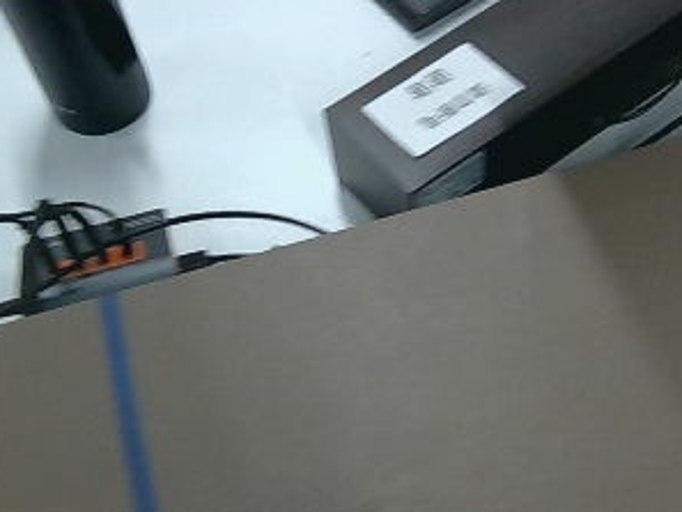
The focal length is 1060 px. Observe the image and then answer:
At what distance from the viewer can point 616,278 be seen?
1.626 feet

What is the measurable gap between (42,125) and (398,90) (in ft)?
0.85

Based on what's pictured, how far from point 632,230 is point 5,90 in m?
0.46

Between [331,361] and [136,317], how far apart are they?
98mm

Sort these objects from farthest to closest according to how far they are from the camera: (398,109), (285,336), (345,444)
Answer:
1. (398,109)
2. (285,336)
3. (345,444)

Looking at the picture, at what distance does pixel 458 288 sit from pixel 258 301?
0.311ft

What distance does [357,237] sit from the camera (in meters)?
0.52

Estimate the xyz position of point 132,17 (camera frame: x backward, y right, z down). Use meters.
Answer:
(-0.771, -0.154, -0.176)

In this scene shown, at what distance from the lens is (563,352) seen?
47.8 cm

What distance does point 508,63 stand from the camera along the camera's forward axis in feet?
2.04

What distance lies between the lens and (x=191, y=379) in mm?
487

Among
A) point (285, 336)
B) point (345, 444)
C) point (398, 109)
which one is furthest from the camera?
point (398, 109)

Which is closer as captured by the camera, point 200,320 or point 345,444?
point 345,444

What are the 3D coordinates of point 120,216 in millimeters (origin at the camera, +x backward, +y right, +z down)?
(-669, -140, -25)

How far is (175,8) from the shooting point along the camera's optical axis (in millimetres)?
771

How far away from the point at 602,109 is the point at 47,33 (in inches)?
13.37

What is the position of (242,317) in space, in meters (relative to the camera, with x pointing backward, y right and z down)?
(-0.502, -0.047, 0.029)

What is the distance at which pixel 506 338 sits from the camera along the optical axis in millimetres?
485

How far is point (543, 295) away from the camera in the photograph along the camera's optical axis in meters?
0.49

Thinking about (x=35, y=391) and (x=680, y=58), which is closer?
(x=35, y=391)

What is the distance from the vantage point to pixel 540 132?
617 millimetres

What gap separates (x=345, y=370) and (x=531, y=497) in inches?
3.88

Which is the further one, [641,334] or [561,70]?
[561,70]
